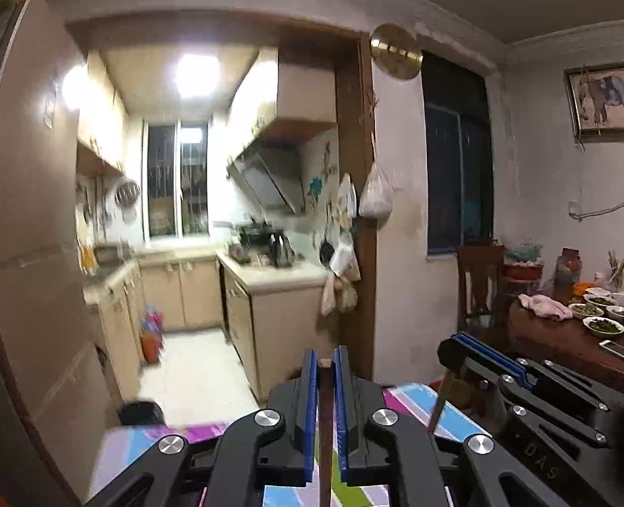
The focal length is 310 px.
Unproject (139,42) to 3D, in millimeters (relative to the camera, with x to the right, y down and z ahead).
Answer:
(-873, -1079, 1136)

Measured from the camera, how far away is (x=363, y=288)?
159.7cm

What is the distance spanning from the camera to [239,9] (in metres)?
1.11

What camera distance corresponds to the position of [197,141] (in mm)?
3220

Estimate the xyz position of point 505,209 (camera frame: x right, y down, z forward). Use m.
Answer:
(1.455, -0.352, 2.031)

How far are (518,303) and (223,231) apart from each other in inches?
114.31

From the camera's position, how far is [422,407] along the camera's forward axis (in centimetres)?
62.8

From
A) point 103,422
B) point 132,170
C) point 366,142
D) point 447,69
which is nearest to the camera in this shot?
point 103,422

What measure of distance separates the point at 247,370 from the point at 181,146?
2.52 metres

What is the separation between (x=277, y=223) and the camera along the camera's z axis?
9.263 ft

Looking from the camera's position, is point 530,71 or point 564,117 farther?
point 530,71

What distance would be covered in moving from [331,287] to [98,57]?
7.141 feet

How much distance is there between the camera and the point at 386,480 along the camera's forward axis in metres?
0.06

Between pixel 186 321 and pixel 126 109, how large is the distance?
229.2cm

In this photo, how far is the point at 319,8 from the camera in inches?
49.57

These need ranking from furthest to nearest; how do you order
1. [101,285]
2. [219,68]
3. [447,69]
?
1. [219,68]
2. [447,69]
3. [101,285]

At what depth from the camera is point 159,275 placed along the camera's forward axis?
2.71 m

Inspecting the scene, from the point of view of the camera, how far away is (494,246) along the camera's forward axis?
71.75 inches

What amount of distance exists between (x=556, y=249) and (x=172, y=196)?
3.61m

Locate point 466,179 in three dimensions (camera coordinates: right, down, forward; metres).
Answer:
(1.042, -0.515, 1.910)

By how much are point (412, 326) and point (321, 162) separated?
1.17 metres

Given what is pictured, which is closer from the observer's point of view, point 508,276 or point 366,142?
point 366,142

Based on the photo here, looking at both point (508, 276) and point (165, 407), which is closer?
point (165, 407)
